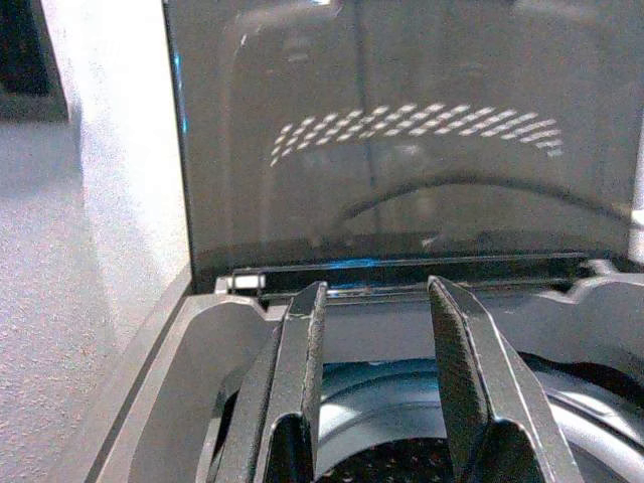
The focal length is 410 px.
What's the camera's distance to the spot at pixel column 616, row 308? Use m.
0.364 metres.
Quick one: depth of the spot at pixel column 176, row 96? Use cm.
32.6 centimetres.
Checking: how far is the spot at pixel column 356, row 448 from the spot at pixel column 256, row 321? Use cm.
20.1 centimetres.
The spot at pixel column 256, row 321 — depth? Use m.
0.344 metres.
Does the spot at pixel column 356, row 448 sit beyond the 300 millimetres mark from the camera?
Yes.
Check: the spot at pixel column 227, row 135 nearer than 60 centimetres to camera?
Yes.
